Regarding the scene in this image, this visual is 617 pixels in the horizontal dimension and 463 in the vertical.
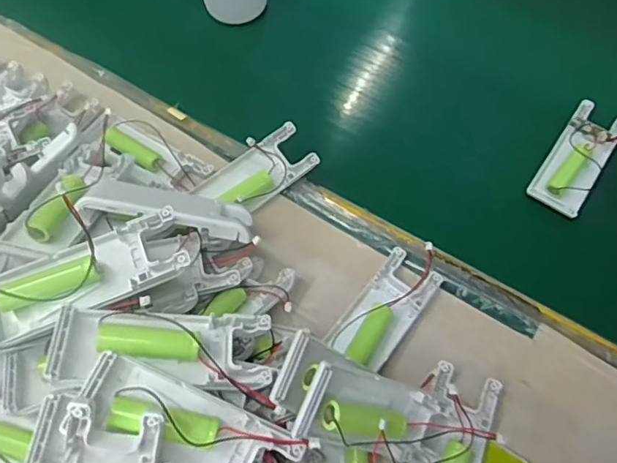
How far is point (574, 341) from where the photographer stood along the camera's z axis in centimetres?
35.3

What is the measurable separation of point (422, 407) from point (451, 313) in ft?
0.238

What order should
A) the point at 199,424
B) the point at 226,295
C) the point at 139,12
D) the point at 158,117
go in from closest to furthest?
the point at 199,424, the point at 226,295, the point at 158,117, the point at 139,12

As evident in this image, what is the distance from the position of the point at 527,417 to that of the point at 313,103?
0.861 meters

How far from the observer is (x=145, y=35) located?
1.083m

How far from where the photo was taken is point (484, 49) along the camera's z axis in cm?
75.8

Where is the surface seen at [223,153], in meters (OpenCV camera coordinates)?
(-0.067, -0.063, 0.434)

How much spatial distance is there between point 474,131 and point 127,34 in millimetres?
717

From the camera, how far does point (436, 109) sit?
3.040 ft

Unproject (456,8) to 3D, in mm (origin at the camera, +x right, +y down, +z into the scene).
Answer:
(210, -317, 742)

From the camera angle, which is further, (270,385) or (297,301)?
(297,301)

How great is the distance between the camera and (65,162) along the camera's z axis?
1.223 ft

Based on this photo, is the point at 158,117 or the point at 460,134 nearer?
the point at 158,117

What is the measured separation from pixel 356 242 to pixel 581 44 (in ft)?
1.415

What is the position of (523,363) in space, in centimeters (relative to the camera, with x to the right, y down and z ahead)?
(13.7, 8.3, 34.8)

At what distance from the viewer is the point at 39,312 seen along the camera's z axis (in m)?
0.297

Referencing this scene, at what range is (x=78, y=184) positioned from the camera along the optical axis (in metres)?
0.353

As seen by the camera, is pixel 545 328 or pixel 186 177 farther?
pixel 186 177

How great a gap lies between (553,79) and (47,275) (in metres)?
0.630

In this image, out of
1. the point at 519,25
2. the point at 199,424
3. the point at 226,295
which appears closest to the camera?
the point at 199,424

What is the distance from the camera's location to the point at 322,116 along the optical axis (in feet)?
3.691

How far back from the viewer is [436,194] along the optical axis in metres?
1.030

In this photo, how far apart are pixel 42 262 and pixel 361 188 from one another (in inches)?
35.51
